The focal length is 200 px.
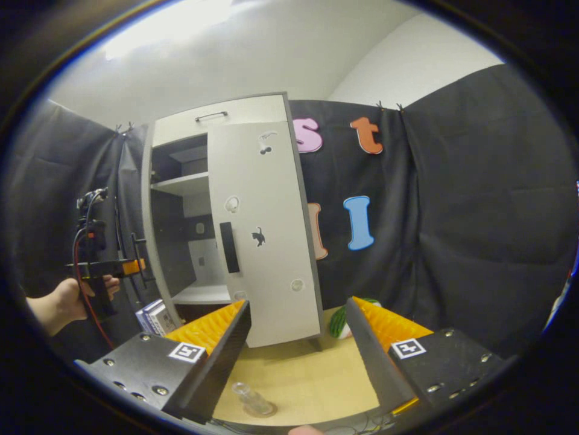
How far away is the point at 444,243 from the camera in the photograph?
0.85m

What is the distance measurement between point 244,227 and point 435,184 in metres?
1.07

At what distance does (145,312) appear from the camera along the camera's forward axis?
0.56m

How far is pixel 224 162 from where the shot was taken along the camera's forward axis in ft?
1.67

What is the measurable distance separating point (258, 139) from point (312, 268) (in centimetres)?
48.3

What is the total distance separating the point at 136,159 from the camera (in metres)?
0.79

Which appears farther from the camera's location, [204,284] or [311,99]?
[311,99]

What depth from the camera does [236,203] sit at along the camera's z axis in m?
0.52

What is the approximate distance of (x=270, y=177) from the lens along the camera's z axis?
55.9 centimetres

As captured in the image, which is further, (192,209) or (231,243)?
(192,209)

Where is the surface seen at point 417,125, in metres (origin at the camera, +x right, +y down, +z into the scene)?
(0.815, -0.680, 0.915)

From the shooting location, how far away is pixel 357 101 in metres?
1.61

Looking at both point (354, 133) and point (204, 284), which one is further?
point (354, 133)

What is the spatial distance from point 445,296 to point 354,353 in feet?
2.38

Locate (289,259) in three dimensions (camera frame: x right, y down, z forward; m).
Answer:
(-0.001, 0.141, 0.562)

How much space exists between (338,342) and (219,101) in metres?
1.27

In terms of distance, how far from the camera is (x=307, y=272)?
0.57m

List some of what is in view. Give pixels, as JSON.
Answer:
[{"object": "clear bottle", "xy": [251, 400]}, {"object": "wooden table", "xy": [307, 381]}]
